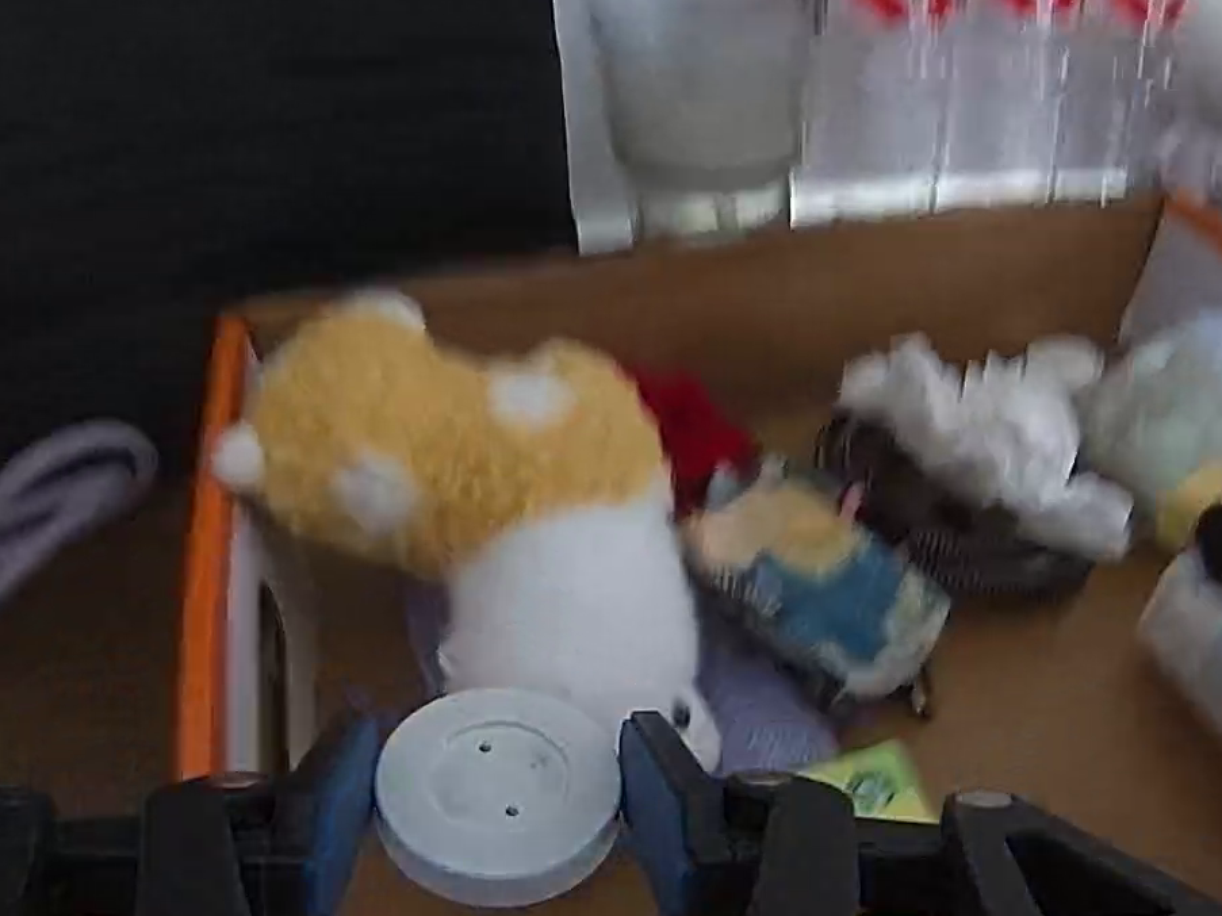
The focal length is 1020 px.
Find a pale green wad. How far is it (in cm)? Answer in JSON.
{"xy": [1171, 421], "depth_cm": 24.2}
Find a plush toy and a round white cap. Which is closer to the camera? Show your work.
Plush toy: at (508, 516), depth ≈ 22.4 cm
Round white cap: at (497, 789), depth ≈ 13.7 cm
Depths: 13.7 < 22.4
Closer: round white cap
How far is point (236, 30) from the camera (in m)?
0.254
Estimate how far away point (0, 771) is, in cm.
25.3
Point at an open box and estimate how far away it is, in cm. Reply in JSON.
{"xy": [914, 286], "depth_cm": 31.0}
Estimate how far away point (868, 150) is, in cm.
37.4
